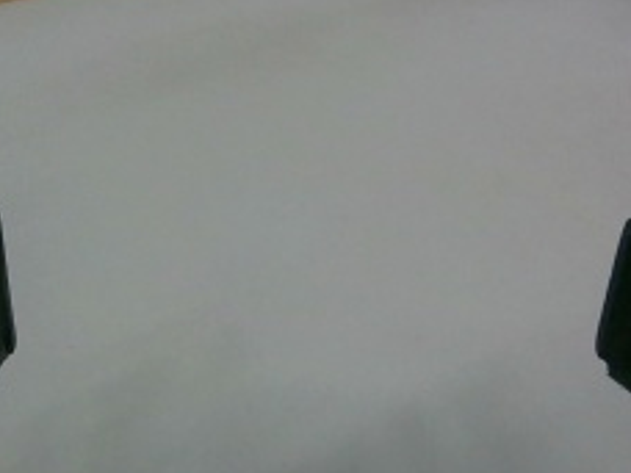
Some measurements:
camera-to-surface at [510, 189] distance:
249 mm.
d(the surface at [441, 410], the surface at [510, 189]):
109 mm.
the surface at [327, 70] distance from viewpoint:
314 mm.
measured depth of the surface at [178, 443]:
163 mm.
foreground pick, the surface at [494, 236] vs the surface at [441, 410]:
The surface at [441, 410].
depth of the surface at [189, 219]:
227 mm.
